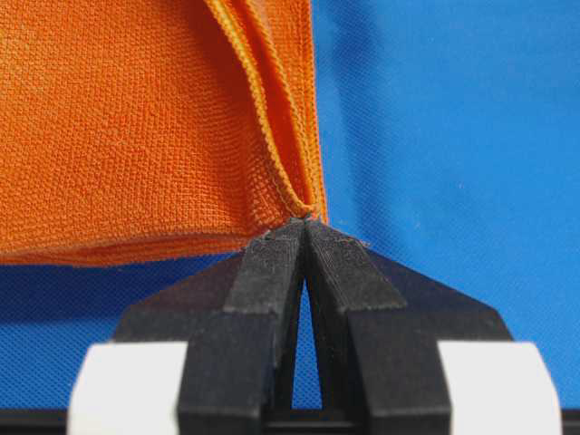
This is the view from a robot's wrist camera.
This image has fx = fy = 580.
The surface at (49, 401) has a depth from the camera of 19.7 centimeters.
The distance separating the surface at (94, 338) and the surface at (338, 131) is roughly 11.7 centimeters.
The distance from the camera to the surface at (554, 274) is 21.3 centimeters.
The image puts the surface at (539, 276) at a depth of 21.2 centimeters.
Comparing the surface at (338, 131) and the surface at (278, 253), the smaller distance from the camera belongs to the surface at (278, 253).
